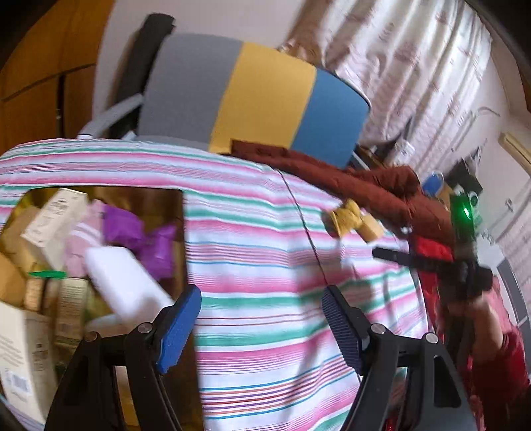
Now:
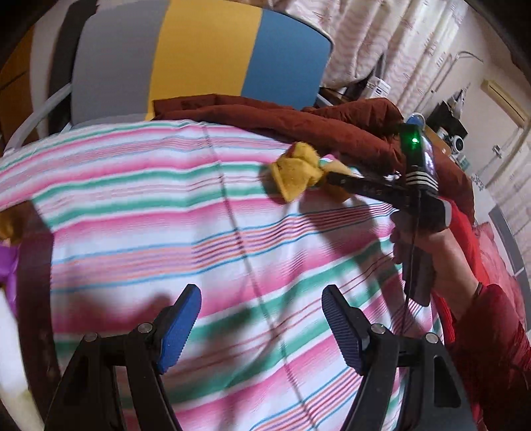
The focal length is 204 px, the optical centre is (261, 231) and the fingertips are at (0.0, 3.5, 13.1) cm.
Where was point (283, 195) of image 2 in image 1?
[338, 232]
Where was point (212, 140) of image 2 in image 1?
[290, 186]
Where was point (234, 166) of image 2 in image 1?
[305, 208]
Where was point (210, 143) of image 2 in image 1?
[288, 188]
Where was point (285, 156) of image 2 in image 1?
[340, 207]
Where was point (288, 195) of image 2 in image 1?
[341, 232]
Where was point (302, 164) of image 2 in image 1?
[351, 214]
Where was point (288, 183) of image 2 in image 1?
[341, 225]
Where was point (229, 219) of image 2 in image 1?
[309, 241]
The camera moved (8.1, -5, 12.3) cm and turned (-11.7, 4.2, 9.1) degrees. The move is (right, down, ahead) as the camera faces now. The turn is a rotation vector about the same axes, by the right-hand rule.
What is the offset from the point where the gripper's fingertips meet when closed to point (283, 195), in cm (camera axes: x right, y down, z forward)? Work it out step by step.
Match in image 1: (338, 232)
Lens distortion: too large to triangulate
Depth by eye ≈ 23.1 cm
Right of the camera = (x − centre x) × depth ÷ focal length = (283 − 261) × 23.1 ÷ 204 = 2.5 cm
Down from the camera = (y − centre y) × depth ÷ focal length = (195 − 231) × 23.1 ÷ 204 = -4.1 cm
From the fingertips = (right, down, depth) − fingertips = (2.5, -4.1, 23.1) − (0.0, 3.5, 13.1) = (2.5, -7.6, 10.0) cm
Between the fingers? no
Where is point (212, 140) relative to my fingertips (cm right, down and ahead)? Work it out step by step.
Match in image 1: (290, 186)
Lens distortion: too large to triangulate
Depth by eye ≈ 27.8 cm
Right of the camera ≈ -7.2 cm
Down from the camera ≈ -13.7 cm
From the fingertips = (right, down, depth) − fingertips = (-7.2, -13.7, 27.8) − (0.0, 3.5, 13.1) = (-7.2, -17.2, 14.7) cm
Between the fingers? no
